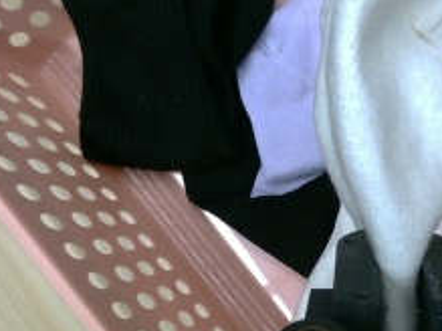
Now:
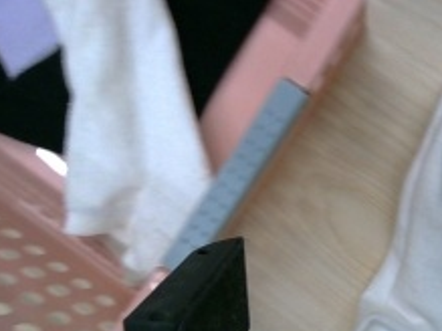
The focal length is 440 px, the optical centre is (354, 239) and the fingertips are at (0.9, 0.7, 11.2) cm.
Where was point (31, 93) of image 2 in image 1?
[293, 214]
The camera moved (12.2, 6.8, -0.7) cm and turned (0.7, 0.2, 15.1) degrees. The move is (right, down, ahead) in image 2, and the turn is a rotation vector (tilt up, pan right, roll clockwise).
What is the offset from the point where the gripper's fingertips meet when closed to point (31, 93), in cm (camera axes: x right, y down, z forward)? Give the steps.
Match in image 1: (293, 214)
Lens distortion: small
Corrected for the turn = (293, 214) rotated by (-0.7, -0.2, -15.1) degrees = (288, 236)
Shift in x = 288 - 31 = 257 px
Pixels from centre = 288 - 354 = -66 px
Depth = (focal length * move right - pixels from centre * move ahead) / shift = (440 * 12.2 - (-66) * (-0.7)) / 257 = (5368 - 46.2) / 257 = 5321.8 / 257 = 20.7 cm
Right of the camera: about -15.4 cm
Down from the camera: about -6.9 cm
Offset = (right, down, depth) - fingertips = (-15.4, -6.9, 20.7) - (0.9, 0.7, 11.2) = (-16.3, -7.6, 9.5) cm
Would the fingertips close on that exact spot? no
